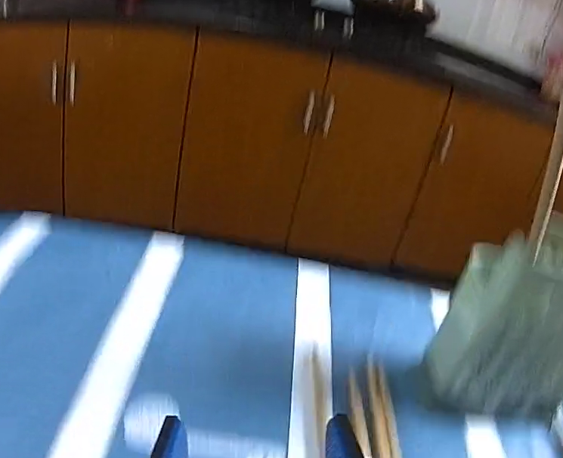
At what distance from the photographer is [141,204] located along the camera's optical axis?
1.47 meters

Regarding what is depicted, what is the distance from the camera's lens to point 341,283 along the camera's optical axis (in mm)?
416

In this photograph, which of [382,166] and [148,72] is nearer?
[148,72]

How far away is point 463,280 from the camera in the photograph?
293mm

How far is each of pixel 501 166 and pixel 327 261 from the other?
0.69 meters

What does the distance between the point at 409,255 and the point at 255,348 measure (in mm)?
1370

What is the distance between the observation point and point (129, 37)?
1204 millimetres

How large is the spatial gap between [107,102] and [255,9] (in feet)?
1.88

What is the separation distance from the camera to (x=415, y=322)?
1.290 ft

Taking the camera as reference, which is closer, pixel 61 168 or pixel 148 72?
pixel 148 72

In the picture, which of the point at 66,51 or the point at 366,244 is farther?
the point at 366,244

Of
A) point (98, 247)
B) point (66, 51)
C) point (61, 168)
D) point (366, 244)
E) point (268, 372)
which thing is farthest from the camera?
point (366, 244)

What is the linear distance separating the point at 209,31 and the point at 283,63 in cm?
22.5

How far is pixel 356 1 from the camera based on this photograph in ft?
4.70

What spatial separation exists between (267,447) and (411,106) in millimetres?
1272

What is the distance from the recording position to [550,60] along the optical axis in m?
1.75

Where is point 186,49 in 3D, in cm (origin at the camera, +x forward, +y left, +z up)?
(123.7, 25.9, 51.9)

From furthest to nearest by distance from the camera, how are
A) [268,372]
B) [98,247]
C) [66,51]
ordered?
1. [66,51]
2. [98,247]
3. [268,372]

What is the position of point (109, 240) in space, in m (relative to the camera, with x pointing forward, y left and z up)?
(0.396, 0.152, -0.007)

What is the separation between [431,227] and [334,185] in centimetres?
38.2

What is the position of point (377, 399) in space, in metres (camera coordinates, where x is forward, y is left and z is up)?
(0.297, -0.067, -0.114)

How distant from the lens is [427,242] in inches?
62.33

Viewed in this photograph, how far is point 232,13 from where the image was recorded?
1.38 m
